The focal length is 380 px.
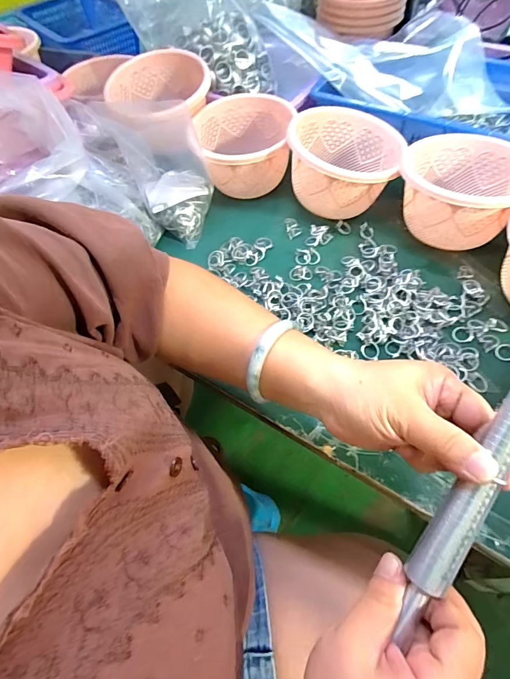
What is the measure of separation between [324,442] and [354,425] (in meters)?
0.131

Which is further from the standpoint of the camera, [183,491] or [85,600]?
[183,491]

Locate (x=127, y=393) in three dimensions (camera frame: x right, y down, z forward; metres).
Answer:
(-0.081, 0.034, 0.241)

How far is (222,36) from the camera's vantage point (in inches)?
21.96

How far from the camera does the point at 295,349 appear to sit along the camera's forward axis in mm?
273

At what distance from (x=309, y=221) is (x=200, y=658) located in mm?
473

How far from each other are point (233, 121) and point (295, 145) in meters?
0.182

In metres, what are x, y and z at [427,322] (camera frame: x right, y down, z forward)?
(0.189, -0.019, 0.418)

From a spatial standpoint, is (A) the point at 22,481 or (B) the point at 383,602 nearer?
(A) the point at 22,481

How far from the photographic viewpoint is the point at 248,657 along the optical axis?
1.183 ft

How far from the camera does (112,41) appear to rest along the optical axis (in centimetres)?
76.4

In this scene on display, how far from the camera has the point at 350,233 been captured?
20.32 inches

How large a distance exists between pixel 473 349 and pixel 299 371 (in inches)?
9.48

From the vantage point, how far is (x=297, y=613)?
37.4cm

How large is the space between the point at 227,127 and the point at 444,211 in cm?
35.3

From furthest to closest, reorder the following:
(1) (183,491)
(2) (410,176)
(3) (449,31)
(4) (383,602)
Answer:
(3) (449,31)
(2) (410,176)
(1) (183,491)
(4) (383,602)

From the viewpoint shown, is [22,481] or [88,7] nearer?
[22,481]

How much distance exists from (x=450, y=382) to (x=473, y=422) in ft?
0.086

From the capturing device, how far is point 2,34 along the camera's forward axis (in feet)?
1.329

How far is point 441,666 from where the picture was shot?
0.187m

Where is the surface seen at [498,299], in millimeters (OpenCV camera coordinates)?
(279, -46, 438)

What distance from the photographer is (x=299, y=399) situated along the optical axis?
270 millimetres

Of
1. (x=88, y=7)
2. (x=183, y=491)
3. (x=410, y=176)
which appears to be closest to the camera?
(x=183, y=491)
